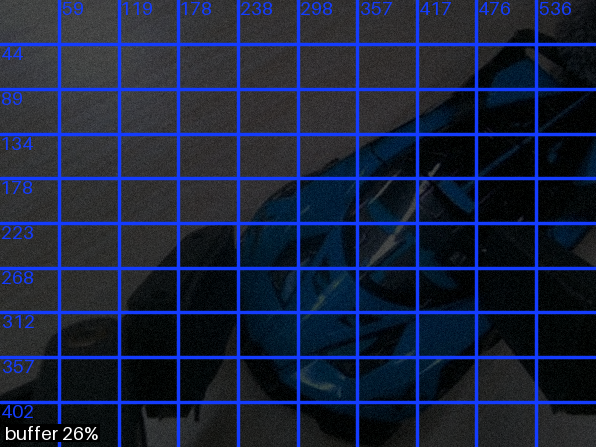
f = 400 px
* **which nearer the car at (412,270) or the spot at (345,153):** The car at (412,270)
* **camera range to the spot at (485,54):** 187 mm
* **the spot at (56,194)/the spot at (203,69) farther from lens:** The spot at (203,69)
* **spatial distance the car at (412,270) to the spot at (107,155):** 111 mm
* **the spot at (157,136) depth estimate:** 150 mm
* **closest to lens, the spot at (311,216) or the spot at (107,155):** The spot at (311,216)
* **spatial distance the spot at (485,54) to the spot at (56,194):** 190 mm
